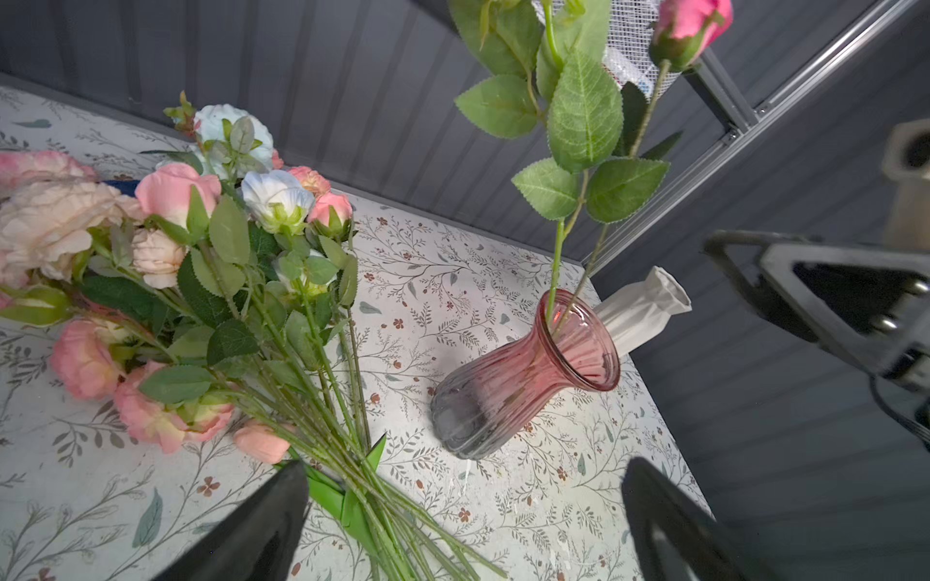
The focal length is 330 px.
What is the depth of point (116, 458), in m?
0.249
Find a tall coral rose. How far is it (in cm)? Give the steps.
Pixel: (162, 190)
Opposite edges: (169, 220), (186, 164)
Apparent span = √((186 - 169)² + (220 - 164)²) = 59 px
Physical span ≈ 4.7 cm
Depth = focal length × physical span / apparent span = 330 × 4.7 / 59 = 26.3 cm
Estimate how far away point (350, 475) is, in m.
0.289
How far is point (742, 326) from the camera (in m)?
0.671
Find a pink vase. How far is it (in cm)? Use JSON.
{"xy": [499, 390], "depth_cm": 33.5}
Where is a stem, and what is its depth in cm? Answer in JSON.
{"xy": [666, 63], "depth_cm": 26.2}
